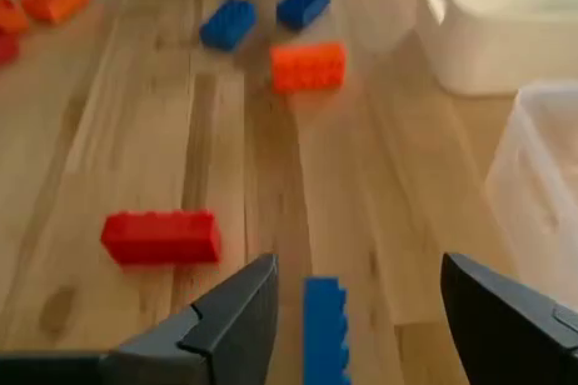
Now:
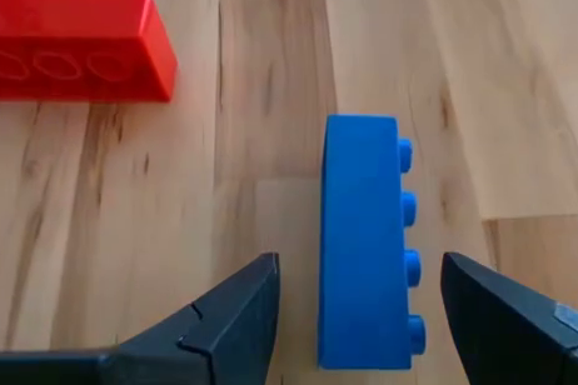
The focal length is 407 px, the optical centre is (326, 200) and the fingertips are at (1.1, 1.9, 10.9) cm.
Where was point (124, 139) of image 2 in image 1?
[194, 286]
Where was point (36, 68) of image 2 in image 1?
[152, 252]
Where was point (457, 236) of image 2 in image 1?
[378, 336]
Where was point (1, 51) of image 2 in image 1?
[137, 247]
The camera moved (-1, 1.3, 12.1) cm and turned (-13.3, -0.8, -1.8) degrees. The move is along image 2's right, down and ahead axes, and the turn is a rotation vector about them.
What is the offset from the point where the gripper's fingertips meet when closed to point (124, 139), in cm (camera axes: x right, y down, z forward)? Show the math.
Same point in image 1: (194, 286)
Lens distortion: small
Without the rotation = (194, 286) rotated by (13.3, 0.8, 1.8) degrees = (202, 186)
Shift in x = 202 - 124 = 78 px
Pixels from centre = 202 - 326 = -124 px
Depth = (focal length * move right - pixels from centre * move ahead) / shift = (407 * (-1) - (-124) * 12.1) / 78 = (-407 - (-1500.4)) / 78 = 1093.4 / 78 = 14.0 cm
Right of the camera = (x - centre x) * depth / focal length = (124 - 326) * 14.0 / 407 = -6.9 cm
Down from the camera = (y - centre y) * depth / focal length = (139 - 200) * 14.0 / 407 = -2.1 cm
Offset = (right, down, depth) - fingertips = (-6.9, -2.1, 14.0) - (1.1, 1.9, 10.9) = (-8.0, -4.0, 3.1) cm
Between the fingers? no
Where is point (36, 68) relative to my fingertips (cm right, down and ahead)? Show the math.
Same point in image 1: (152, 252)
Lens distortion: small
Without the rotation = (152, 252) rotated by (13.3, 0.8, 1.8) degrees = (159, 152)
Shift in x = 159 - 36 = 123 px
Pixels from centre = 159 - 326 = -167 px
Depth = (focal length * move right - pixels from centre * move ahead) / shift = (407 * (-1) - (-167) * 12.1) / 123 = (-407 - (-2020.7)) / 123 = 1613.7 / 123 = 13.1 cm
Right of the camera ≈ -9.5 cm
Down from the camera ≈ -4.3 cm
Offset = (right, down, depth) - fingertips = (-9.5, -4.3, 13.1) - (1.1, 1.9, 10.9) = (-10.6, -6.2, 2.2) cm
Between the fingers? no
